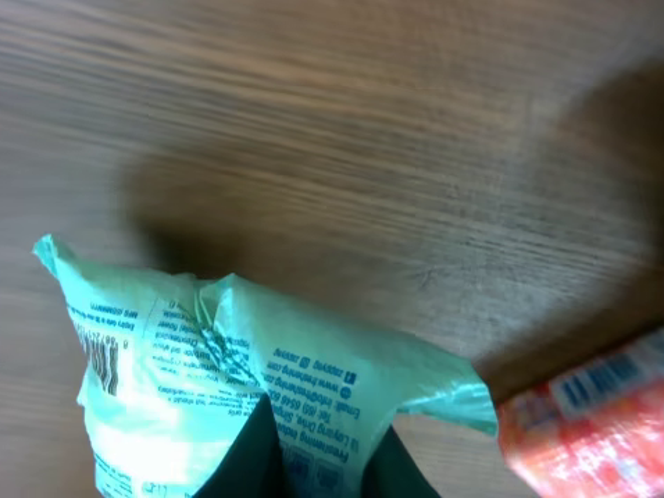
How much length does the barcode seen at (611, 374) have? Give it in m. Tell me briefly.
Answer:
Roughly 0.029 metres.
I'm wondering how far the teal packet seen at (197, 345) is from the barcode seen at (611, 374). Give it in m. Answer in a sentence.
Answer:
It's about 0.140 metres.
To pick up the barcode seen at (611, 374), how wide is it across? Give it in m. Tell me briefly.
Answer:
The barcode seen at (611, 374): about 0.013 metres.
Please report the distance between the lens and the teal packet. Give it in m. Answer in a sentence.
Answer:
I'd say 0.099 metres.
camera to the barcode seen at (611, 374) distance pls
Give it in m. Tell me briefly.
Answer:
0.154 metres.
